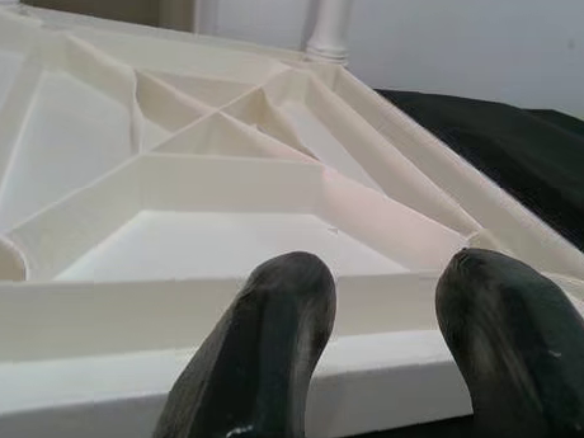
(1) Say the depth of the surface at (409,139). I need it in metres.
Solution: ~0.396 m
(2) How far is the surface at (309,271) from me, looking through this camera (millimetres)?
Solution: ~90 mm
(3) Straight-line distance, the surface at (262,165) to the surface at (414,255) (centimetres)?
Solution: ~9.7 cm
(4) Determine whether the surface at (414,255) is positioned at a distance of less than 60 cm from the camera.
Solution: Yep
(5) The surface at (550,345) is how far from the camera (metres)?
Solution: ~0.062 m
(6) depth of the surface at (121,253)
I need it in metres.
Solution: ~0.233 m
